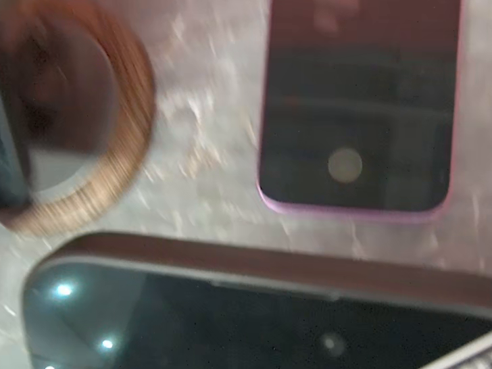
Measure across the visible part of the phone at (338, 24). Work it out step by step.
True size ≈ 6.9 cm
Opposite edges: (269, 20), (460, 33)
Size in pixels = sqrt((460 - 269)^2 + (33 - 20)^2) = 191 px
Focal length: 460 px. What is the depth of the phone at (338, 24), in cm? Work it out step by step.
Distance from the camera = focal length * true size / size in pixels = 460 * 6.9 / 191 = 16.6 cm
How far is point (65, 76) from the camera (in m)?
0.18
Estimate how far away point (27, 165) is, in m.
0.12
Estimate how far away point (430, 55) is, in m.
0.17
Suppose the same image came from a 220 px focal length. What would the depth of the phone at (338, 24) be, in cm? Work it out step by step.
Distance from the camera = focal length * true size / size in pixels = 220 * 6.9 / 191 = 7.9 cm
